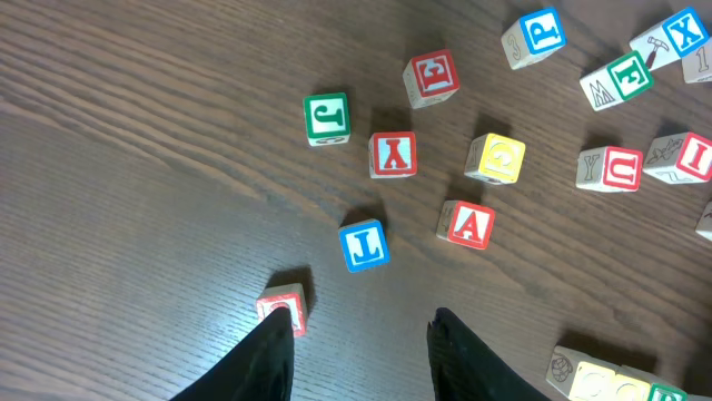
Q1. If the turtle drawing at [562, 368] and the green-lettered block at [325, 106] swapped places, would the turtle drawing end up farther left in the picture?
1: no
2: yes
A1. 2: yes

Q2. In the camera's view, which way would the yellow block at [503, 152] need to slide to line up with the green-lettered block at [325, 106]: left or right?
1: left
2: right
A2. 1: left

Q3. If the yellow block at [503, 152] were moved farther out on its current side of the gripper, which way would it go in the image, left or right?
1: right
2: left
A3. 1: right

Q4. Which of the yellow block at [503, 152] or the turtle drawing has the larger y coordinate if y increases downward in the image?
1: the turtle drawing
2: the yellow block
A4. 1: the turtle drawing

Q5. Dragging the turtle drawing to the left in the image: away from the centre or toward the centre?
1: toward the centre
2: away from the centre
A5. 1: toward the centre

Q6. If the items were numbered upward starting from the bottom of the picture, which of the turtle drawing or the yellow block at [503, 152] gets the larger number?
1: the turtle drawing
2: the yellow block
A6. 2: the yellow block

